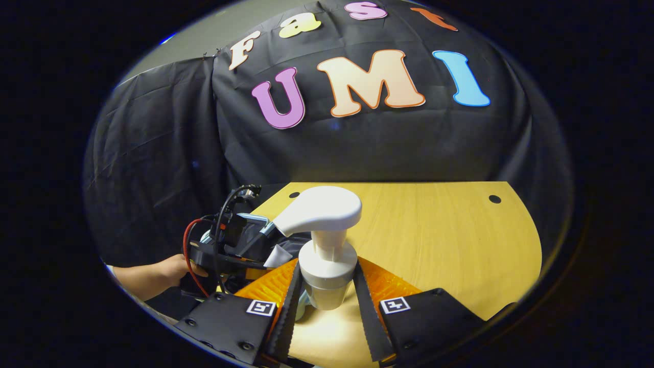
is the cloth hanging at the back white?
no, the cloth at the back is black.
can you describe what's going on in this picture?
a gripper with orange and black fingers is around a white pump bottle over a light wooden table. on the left, a person's hand is by another dark device with wires. behind it all is a black cloth with colorful letters on it.
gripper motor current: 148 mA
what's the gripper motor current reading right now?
148 mA
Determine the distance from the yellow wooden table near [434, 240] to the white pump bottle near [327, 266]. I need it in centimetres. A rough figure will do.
It comes to 43cm.
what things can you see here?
there's a white pump bottle, a wooden table, gripper fingers, a hand, a device with wires, a black cloth and colorful letters.
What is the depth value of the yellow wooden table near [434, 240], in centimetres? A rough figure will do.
About 38cm from the camera.
